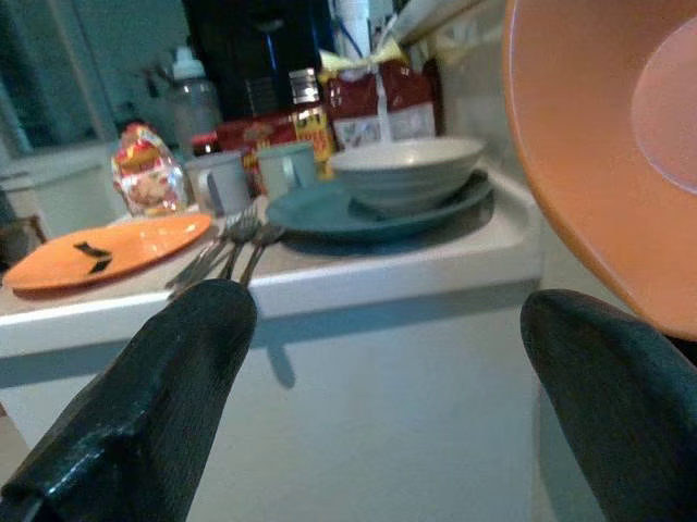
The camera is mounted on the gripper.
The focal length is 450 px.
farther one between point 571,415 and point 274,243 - Point 274,243.
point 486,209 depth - 42.8 cm.
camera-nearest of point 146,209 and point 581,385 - Point 581,385.
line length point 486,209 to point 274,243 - 21.5 cm.
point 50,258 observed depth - 51.3 cm.
